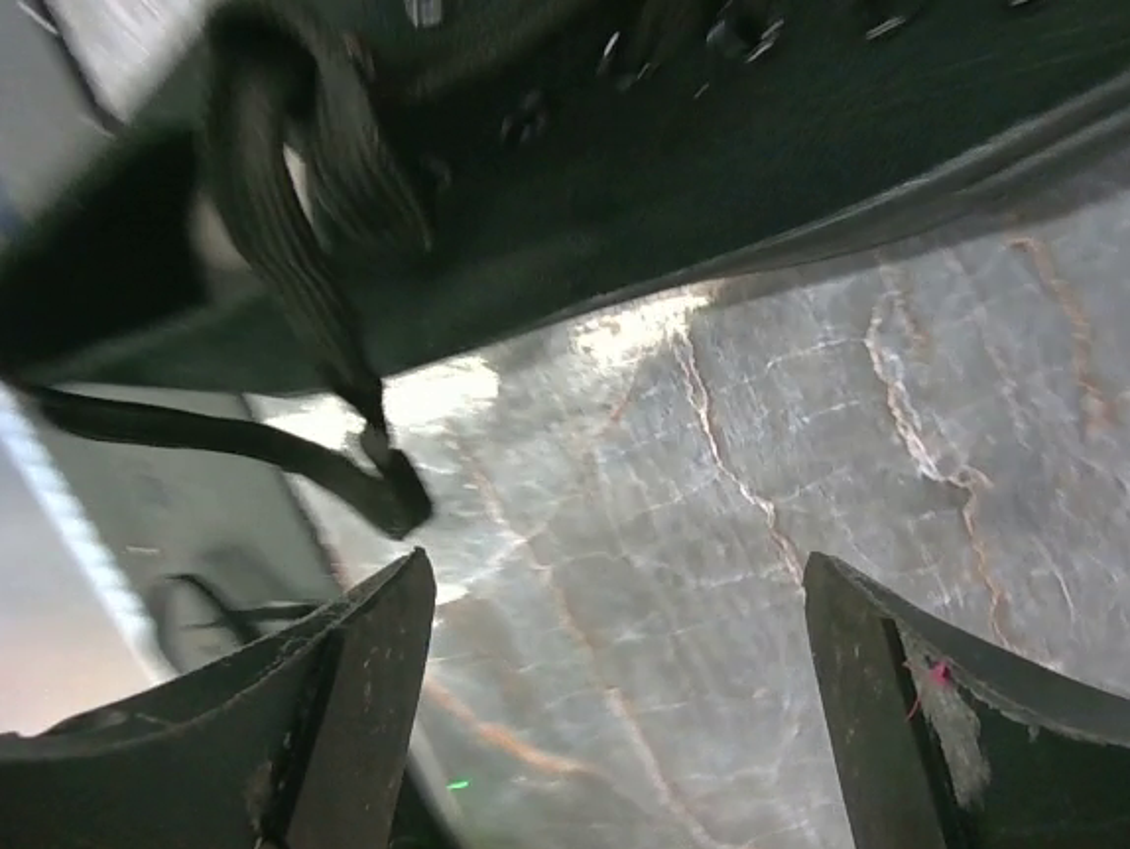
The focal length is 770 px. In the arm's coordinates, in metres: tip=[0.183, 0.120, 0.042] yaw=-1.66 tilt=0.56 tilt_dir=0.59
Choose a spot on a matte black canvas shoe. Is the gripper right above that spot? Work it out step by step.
Matte black canvas shoe: pixel (396, 195)
Where the gripper would land: (678, 497)
Error right in the image ≈ -0.020 m
Error up in the image ≈ 0.073 m
Image right, in the arm's axes = (cos(yaw), sin(yaw)) = (cos(-1.66), sin(-1.66)) = (-0.089, -0.996)
Image up, in the arm's axes = (-sin(yaw), cos(yaw)) = (0.996, -0.089)
Move = error right * image right + error up * image up = -0.020 * (-0.089, -0.996) + 0.073 * (0.996, -0.089) = (0.074, 0.013) m
Target = tip + move = (0.183, 0.120) + (0.074, 0.013) = (0.257, 0.133) m
Length of the move = sqrt(0.074^2 + 0.013^2) = 0.075 m
Lined up (within 0.02 m)? 0.075 >= 0.02, so no
